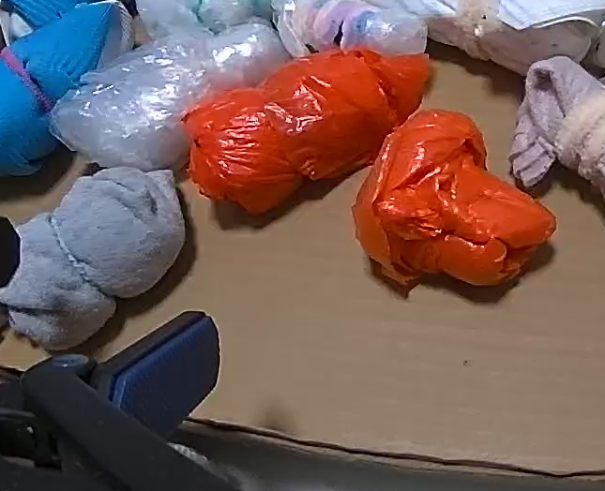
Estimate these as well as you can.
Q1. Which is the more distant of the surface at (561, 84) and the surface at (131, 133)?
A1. The surface at (131, 133)

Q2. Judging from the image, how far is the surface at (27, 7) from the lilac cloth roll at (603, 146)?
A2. 23.4 cm

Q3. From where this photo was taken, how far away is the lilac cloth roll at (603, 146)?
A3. 18.8 cm

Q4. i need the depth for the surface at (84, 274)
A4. 20.8 cm

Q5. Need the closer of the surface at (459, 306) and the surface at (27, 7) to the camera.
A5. The surface at (459, 306)

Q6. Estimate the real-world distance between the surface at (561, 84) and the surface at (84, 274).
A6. 15.6 cm

